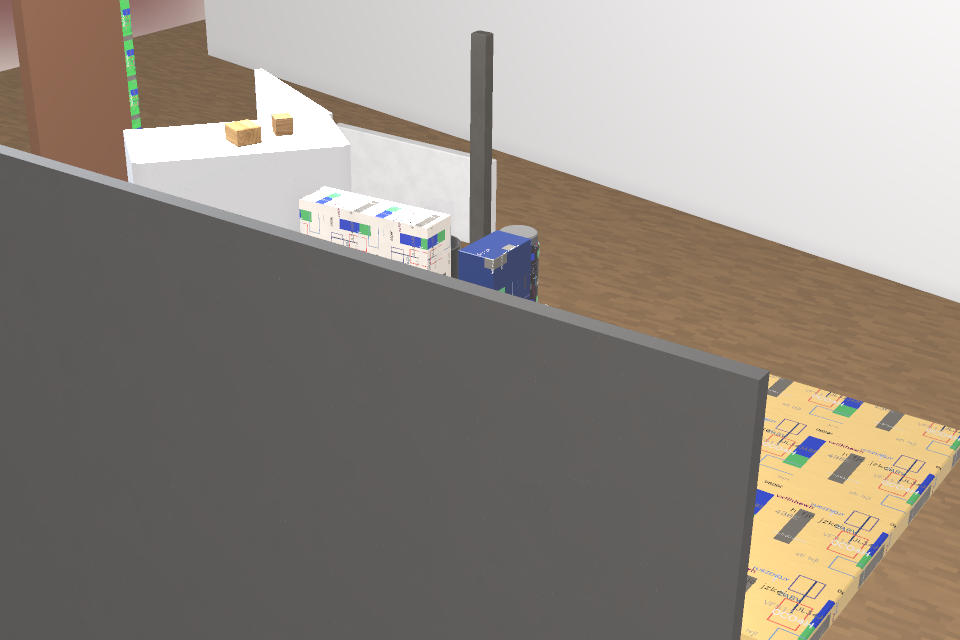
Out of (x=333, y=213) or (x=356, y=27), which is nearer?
(x=333, y=213)

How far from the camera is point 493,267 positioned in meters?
1.954

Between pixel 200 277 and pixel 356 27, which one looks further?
pixel 356 27

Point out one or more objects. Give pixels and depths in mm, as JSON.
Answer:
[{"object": "block", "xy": [243, 133], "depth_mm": 1942}]

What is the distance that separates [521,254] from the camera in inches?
79.10

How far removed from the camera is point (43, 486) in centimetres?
179.0

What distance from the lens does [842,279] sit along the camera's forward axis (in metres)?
4.623

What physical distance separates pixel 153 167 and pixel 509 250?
1.649ft

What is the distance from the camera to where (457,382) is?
1300mm

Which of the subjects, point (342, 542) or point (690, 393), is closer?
point (690, 393)

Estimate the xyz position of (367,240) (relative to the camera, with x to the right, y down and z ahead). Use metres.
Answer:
(-0.144, -0.102, 1.793)

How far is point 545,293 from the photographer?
4.498m

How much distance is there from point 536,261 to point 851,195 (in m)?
2.801

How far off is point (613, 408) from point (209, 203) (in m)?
0.909

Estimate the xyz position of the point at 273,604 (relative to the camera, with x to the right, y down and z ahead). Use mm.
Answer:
(-234, 323, 1589)

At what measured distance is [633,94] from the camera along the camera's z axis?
5.187 meters

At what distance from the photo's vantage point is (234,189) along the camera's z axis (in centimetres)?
193.4

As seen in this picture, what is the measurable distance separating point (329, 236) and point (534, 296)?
415 millimetres
